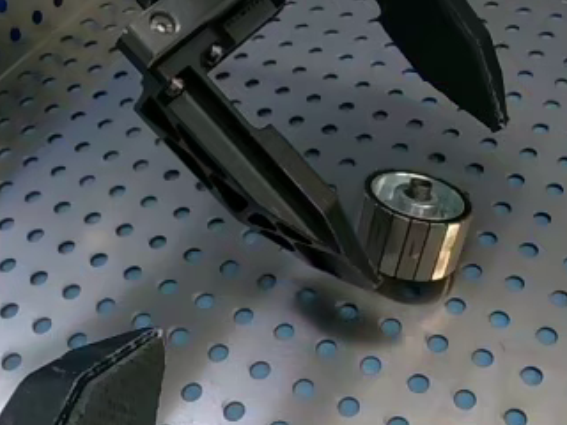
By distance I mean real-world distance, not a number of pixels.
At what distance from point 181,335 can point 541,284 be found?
0.383 feet

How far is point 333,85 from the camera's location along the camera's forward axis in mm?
298

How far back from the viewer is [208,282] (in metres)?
0.236

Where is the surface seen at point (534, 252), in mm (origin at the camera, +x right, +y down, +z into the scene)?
(83, 13, 229)

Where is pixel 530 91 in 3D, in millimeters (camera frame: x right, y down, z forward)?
(100, -49, 283)

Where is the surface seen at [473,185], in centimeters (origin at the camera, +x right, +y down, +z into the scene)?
(6.9, -1.0, 25.1)

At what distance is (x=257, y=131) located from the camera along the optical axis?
0.171 m

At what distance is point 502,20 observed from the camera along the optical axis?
31.7cm

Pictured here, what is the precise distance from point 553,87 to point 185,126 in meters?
0.177

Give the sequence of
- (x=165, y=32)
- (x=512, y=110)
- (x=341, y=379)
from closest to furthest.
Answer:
(x=165, y=32) < (x=341, y=379) < (x=512, y=110)

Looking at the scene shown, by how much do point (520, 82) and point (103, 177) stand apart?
0.565 ft

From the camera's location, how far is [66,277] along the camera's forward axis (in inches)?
9.71

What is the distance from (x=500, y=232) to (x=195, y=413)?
0.117 metres

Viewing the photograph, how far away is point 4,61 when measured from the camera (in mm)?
337

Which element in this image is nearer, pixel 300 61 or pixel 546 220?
pixel 546 220

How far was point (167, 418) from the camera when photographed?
0.203 m

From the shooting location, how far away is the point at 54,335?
9.07 inches

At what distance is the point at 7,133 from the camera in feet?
1.012

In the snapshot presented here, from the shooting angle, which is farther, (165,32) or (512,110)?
(512,110)

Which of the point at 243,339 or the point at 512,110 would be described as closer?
the point at 243,339

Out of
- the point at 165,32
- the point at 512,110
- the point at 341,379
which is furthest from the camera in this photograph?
the point at 512,110

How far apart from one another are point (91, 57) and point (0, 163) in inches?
2.90

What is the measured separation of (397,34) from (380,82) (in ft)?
0.230
